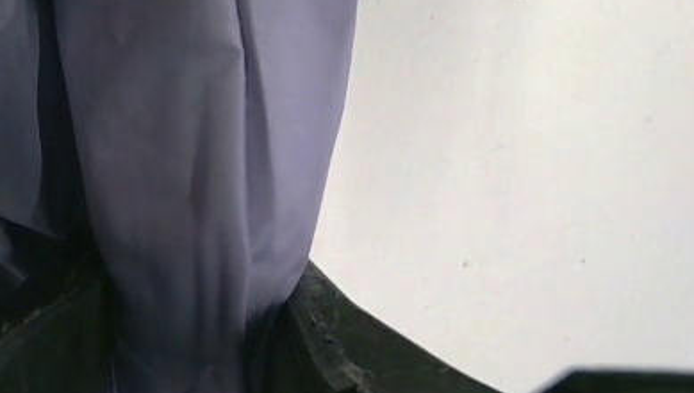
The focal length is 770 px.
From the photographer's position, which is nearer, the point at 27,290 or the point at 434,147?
the point at 27,290

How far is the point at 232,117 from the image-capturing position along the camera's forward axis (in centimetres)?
9.3

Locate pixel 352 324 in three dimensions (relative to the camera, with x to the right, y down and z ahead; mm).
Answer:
(0, 16, 102)

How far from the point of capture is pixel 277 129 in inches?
3.89

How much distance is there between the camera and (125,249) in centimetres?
10.3

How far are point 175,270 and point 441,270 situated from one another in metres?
0.197

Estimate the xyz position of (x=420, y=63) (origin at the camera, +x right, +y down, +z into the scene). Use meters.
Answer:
(0.022, -0.041, 0.244)

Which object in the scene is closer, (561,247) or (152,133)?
(152,133)

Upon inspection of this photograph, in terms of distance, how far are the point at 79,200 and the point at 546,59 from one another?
0.737 feet

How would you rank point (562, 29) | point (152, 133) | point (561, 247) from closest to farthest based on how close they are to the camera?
point (152, 133), point (562, 29), point (561, 247)

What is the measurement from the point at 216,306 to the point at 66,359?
0.022 meters

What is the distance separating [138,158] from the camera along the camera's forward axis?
0.096 meters

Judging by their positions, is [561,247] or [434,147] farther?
[561,247]

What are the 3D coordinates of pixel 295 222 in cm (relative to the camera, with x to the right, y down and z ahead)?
(-0.7, 0.4, 10.8)

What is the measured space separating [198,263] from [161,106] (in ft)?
0.075

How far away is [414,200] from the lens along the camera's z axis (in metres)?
0.265

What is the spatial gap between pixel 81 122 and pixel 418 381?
0.051 m

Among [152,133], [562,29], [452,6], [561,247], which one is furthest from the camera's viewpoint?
[561,247]

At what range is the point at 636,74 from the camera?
1.151 feet

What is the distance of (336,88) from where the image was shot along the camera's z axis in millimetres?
105

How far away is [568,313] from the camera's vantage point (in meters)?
0.382

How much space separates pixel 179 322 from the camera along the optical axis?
10.8 centimetres

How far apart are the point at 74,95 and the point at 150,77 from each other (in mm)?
12
